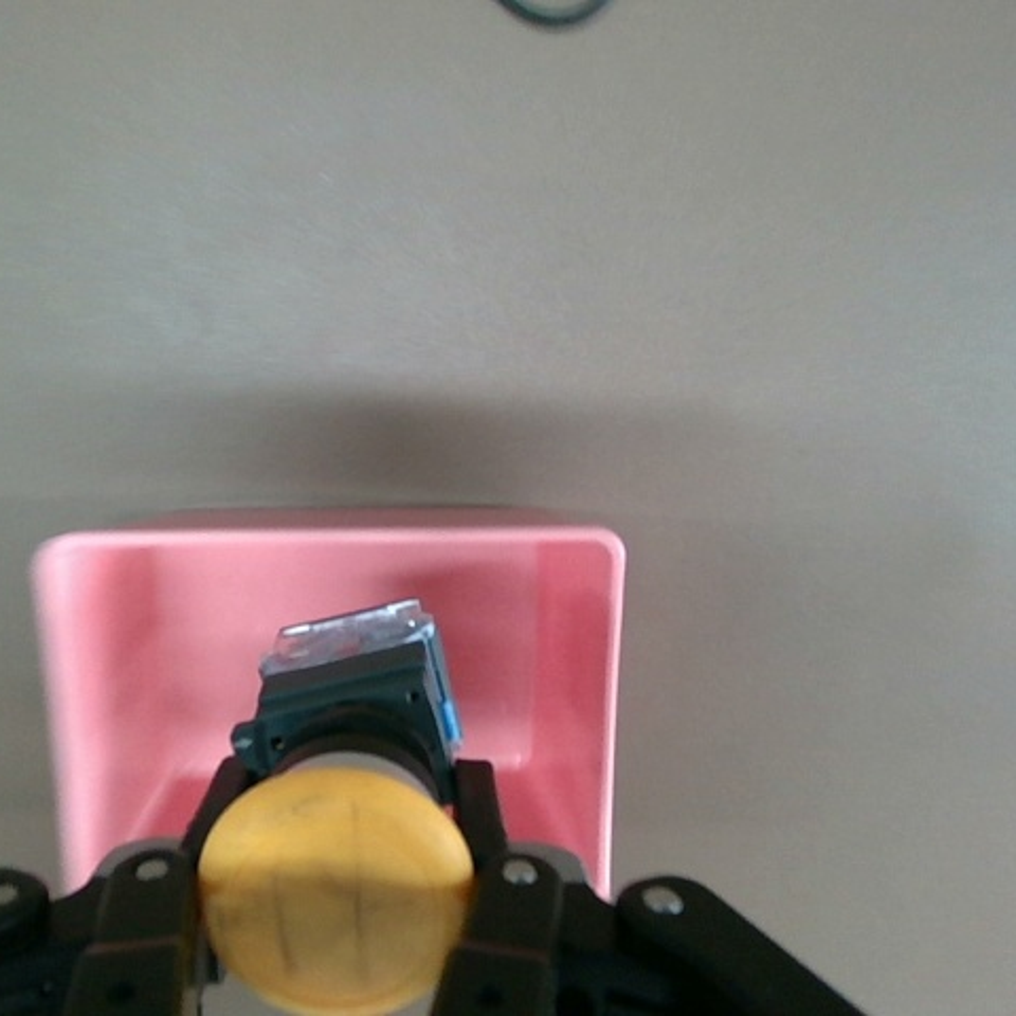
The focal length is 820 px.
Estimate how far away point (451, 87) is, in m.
0.25
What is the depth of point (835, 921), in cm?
30.8
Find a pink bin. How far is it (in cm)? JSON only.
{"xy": [164, 612], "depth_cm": 27.2}
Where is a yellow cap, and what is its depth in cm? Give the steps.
Location: (333, 868)
Edge pixels: (202, 892), (468, 892)
Size in the image = 468 - 202 = 266 px
True size ≈ 3.7 cm
Distance from the camera = focal length * true size / size in the image = 820 * 3.7 / 266 = 11.4 cm
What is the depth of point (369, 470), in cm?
27.0
